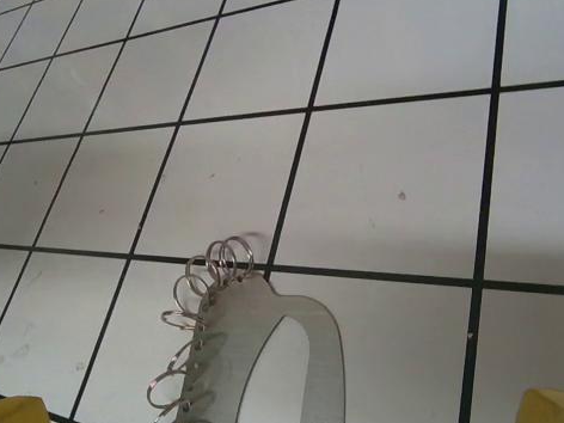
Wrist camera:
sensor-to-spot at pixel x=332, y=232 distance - 236 millimetres
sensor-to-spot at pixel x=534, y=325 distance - 178 millimetres
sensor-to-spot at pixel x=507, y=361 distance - 176 millimetres
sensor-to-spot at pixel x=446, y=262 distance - 205 millimetres
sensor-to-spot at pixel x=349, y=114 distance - 268 millimetres
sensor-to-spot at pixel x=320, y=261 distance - 231 millimetres
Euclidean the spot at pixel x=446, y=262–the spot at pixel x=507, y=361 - 47 millimetres
